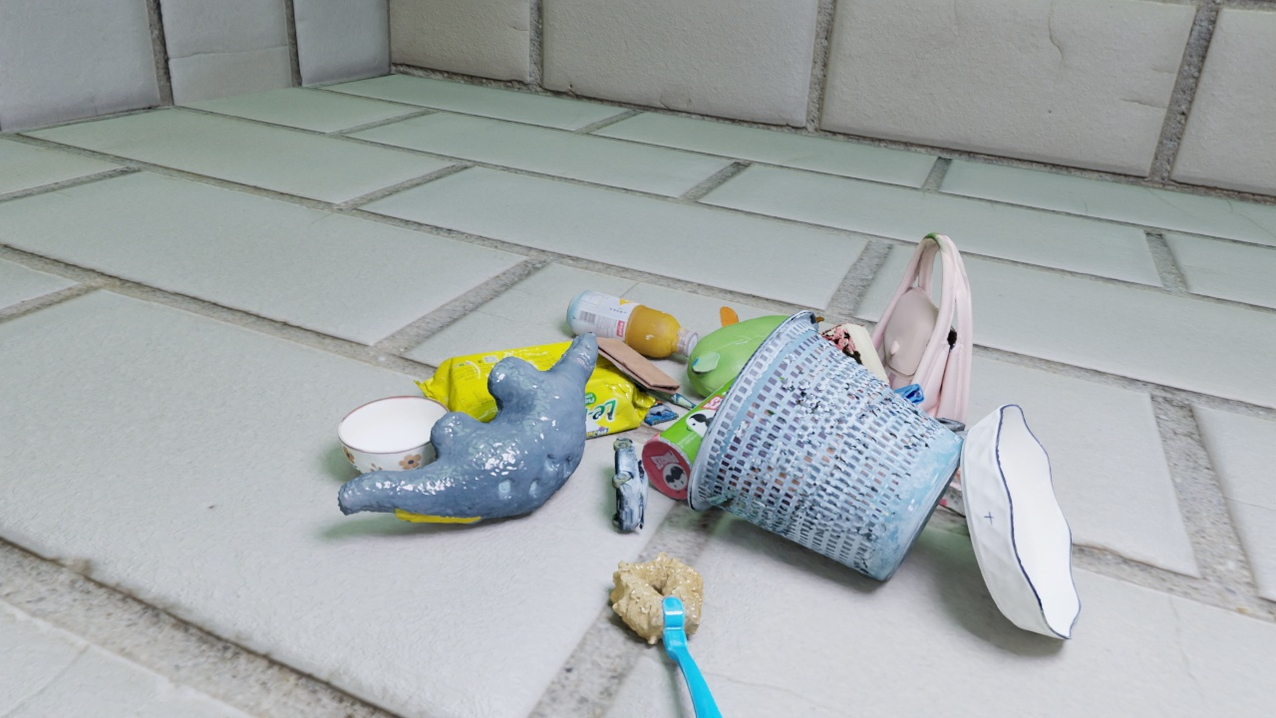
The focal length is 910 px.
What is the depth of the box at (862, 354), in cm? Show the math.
Opposite edges: (821, 331), (888, 382)
Real size ≈ 9.6 cm
Size in the image = √((888 - 821)² + (382 - 331)²) = 84 px
Depth = focal length × real size / size in the image = 910 × 9.6 / 84 = 104.0 cm
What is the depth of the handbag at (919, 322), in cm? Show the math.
Opposite edges: (941, 234), (929, 415)
Real size ≈ 22.4 cm
Size in the image = √((941 - 929)² + (415 - 234)²) = 181 px
Depth = focal length × real size / size in the image = 910 × 22.4 / 181 = 112.6 cm
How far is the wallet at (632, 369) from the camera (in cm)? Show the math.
Opposite edges: (597, 337), (671, 394)
Real size ≈ 11.3 cm
Size in the image = √((671 - 597)² + (394 - 337)²) = 93 px
Depth = focal length × real size / size in the image = 910 × 11.3 / 93 = 110.6 cm
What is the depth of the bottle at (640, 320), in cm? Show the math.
Opposite edges: (568, 306), (696, 345)
Real size ≈ 18.6 cm
Size in the image = √((696 - 568)² + (345 - 306)²) = 134 px
Depth = focal length × real size / size in the image = 910 × 18.6 / 134 = 126.3 cm
